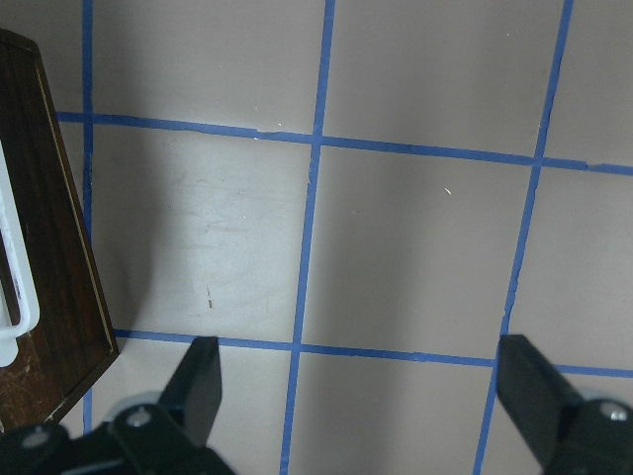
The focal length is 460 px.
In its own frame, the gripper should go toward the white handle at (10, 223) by 238 millimetres left and 12 millimetres up.
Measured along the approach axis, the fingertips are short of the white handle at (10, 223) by 168 millimetres.
